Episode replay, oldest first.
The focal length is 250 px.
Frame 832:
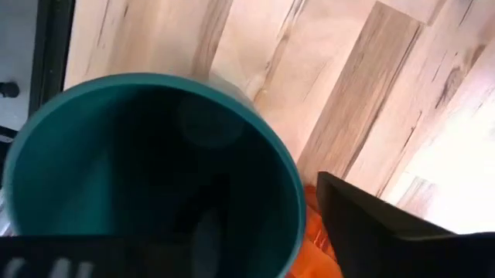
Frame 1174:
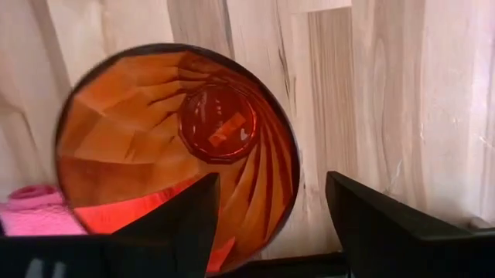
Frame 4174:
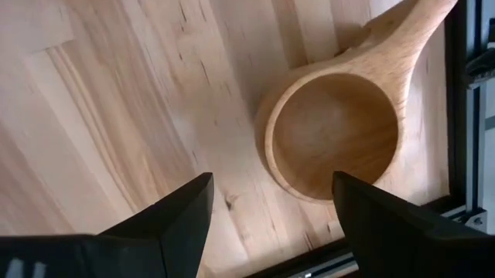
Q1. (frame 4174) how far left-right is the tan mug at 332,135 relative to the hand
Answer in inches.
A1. Right: 2.2 in

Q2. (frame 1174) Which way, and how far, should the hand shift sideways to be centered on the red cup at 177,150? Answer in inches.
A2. Left: 2.8 in

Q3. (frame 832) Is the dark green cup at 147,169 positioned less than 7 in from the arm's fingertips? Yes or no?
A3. Yes

